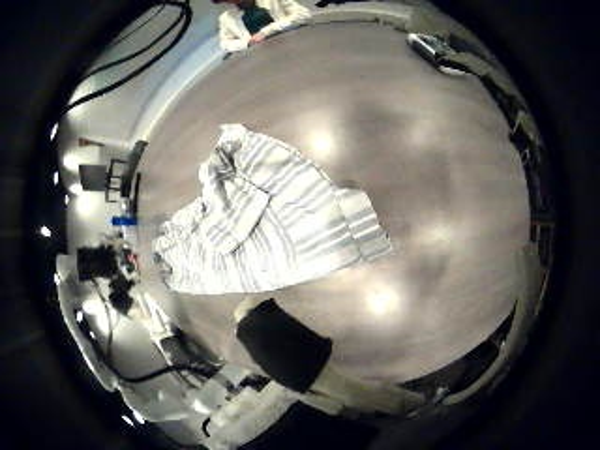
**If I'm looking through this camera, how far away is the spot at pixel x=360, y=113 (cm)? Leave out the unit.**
19.3

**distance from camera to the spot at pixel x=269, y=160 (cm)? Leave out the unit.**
20.6

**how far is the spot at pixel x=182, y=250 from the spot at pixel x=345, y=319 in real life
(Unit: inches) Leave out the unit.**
17.6

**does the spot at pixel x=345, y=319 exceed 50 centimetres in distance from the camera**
No

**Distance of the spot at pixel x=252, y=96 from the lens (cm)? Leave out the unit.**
27.7

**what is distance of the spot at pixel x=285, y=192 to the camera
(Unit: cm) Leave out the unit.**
21.5

